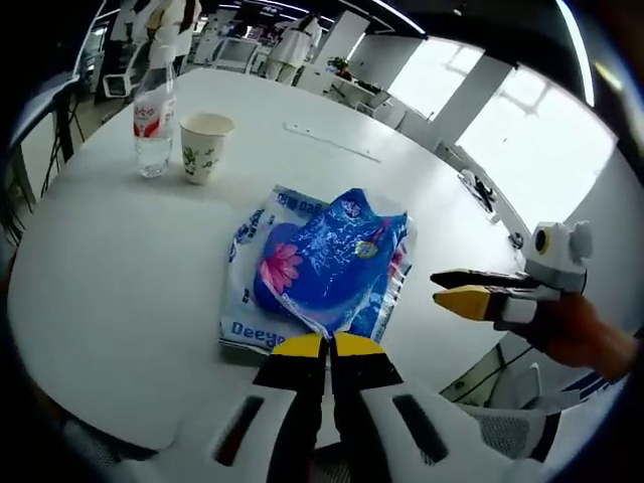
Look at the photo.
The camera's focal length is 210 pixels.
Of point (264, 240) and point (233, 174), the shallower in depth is point (264, 240).
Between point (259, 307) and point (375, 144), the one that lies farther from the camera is point (375, 144).
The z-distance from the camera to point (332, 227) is sixteen centimetres.
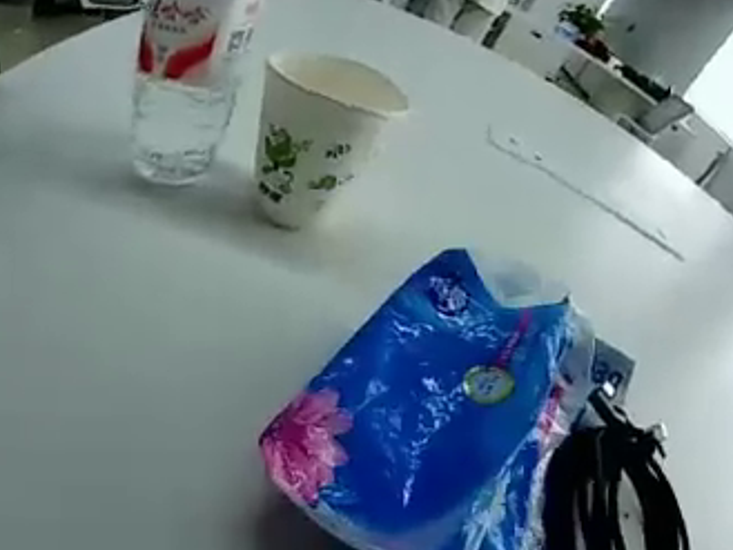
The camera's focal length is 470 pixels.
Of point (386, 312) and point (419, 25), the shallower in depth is point (386, 312).
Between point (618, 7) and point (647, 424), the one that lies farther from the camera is point (618, 7).
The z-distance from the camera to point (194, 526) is thirteen centimetres.
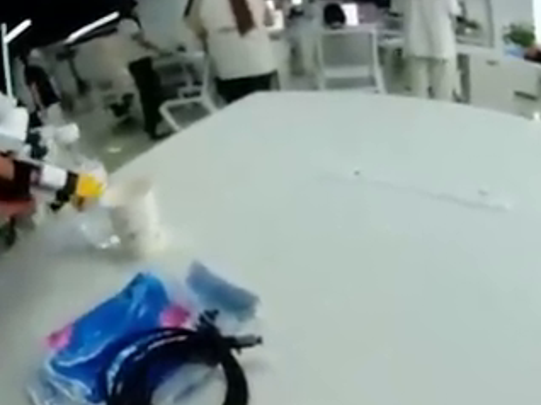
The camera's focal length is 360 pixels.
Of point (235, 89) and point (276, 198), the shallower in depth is point (276, 198).
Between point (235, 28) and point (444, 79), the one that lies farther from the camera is point (444, 79).
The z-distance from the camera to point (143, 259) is forty-two centimetres.
